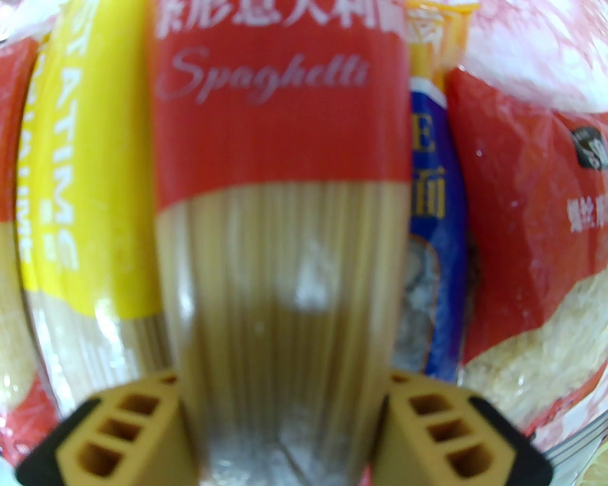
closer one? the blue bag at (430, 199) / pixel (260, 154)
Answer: pixel (260, 154)
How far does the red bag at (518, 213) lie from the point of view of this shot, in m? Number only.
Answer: 0.089
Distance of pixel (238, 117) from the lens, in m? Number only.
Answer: 0.054
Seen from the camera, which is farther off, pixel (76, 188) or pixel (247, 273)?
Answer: pixel (76, 188)
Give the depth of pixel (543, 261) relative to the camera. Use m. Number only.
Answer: 0.086
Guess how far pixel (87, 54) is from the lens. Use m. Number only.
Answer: 0.073
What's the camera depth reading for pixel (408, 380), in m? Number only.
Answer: 0.074
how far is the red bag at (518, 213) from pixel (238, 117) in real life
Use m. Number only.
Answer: 0.099
